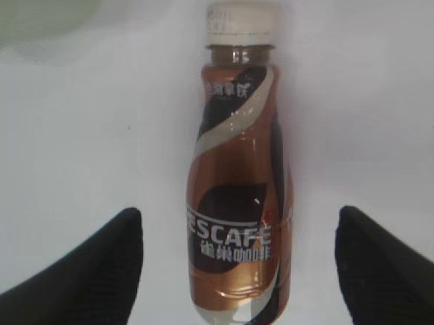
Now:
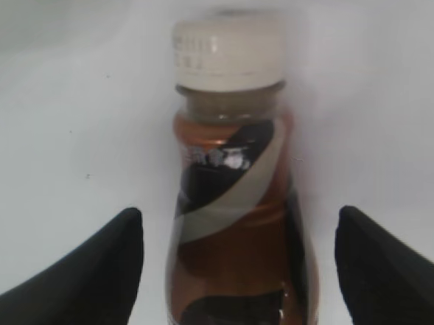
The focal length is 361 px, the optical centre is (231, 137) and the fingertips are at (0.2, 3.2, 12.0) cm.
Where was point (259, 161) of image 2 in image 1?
[255, 92]
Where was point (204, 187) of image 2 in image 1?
[219, 111]
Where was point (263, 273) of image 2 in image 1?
[254, 169]
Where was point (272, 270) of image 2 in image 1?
[260, 169]
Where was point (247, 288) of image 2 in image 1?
[242, 179]
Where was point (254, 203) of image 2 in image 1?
[251, 122]
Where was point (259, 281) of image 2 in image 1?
[251, 175]
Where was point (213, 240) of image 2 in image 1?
[222, 147]
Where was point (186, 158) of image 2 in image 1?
[208, 93]
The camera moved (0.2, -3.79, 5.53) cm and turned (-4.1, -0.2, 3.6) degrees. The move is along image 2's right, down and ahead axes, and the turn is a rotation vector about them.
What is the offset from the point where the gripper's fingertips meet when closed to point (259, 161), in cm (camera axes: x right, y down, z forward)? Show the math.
In image 1: (255, 92)
Lens distortion: small
Corrected for the turn = (255, 92) rotated by (4.1, 0.2, -3.6) degrees = (253, 64)
Parallax in y = 64 - 161 = -97 px
Pixels from centre = 64 - 137 = -73 px
Depth = (focal length * move down - pixels from centre * move ahead) / parallax = (361 * (-3.79) - (-73) * 5.53) / (-97) = (-1368.19 - (-403.69)) / (-97) = -964.5 / (-97) = 9.9 cm
Right of the camera = (x - centre x) * depth / focal length = (259 - 231) * 9.9 / 361 = 0.8 cm
Down from the camera = (y - centre y) * depth / focal length = (161 - 137) * 9.9 / 361 = 0.7 cm
Offset = (right, down, depth) - fingertips = (0.8, 0.7, 9.9) - (0.2, 3.2, 12.0) = (0.6, -2.5, -2.1) cm
Between the fingers? no
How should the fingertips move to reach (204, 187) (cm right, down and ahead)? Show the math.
In image 1: (219, 111)
Lens distortion: small
Corrected for the turn = (219, 111) rotated by (4.1, 0.2, -3.6) degrees = (218, 86)
Parallax in y = 86 - 187 = -101 px
Pixels from centre = 86 - 137 = -51 px
Depth = (focal length * move down - pixels from centre * move ahead) / parallax = (361 * (-3.79) - (-51) * 5.53) / (-101) = (-1368.19 - (-282.03)) / (-101) = -1086.16 / (-101) = 10.8 cm
Right of the camera = (x - centre x) * depth / focal length = (204 - 231) * 10.8 / 361 = -0.8 cm
Down from the camera = (y - centre y) * depth / focal length = (187 - 137) * 10.8 / 361 = 1.5 cm
Offset = (right, down, depth) - fingertips = (-0.8, 1.5, 10.8) - (0.2, 3.2, 12.0) = (-1.0, -1.7, -1.2) cm
Between the fingers? no
